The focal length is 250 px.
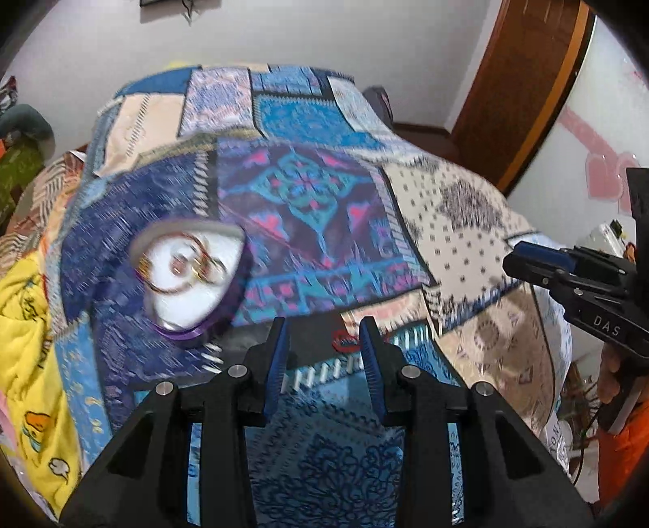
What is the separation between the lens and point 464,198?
0.280 m

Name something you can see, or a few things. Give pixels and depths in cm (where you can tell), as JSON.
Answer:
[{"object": "wooden door", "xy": [523, 81]}, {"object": "yellow blanket", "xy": [28, 325]}, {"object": "heart-shaped purple jewelry box", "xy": [190, 280], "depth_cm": 16.1}, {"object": "patchwork bedspread", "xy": [458, 228], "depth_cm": 26.5}]

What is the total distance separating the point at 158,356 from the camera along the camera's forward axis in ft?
0.463

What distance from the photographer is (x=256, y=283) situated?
19.7cm

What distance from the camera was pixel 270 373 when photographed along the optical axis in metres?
0.080

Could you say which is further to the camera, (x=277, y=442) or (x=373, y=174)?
(x=373, y=174)

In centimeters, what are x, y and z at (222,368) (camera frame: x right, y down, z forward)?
(-7.0, 7.3, 14.8)

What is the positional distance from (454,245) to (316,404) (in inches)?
8.65

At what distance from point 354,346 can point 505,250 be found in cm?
19.3

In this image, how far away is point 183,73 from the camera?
0.457 metres

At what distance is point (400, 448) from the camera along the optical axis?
126mm

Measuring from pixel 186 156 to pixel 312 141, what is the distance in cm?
27.7

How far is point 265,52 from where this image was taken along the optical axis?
0.953 meters

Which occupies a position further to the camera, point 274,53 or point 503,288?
point 274,53

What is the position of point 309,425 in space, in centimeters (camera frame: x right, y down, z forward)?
(-1.0, 10.5, 13.5)

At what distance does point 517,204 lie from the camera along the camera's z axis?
0.941 metres

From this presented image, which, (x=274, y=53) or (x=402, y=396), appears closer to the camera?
(x=402, y=396)

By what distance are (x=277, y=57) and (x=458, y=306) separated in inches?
57.47
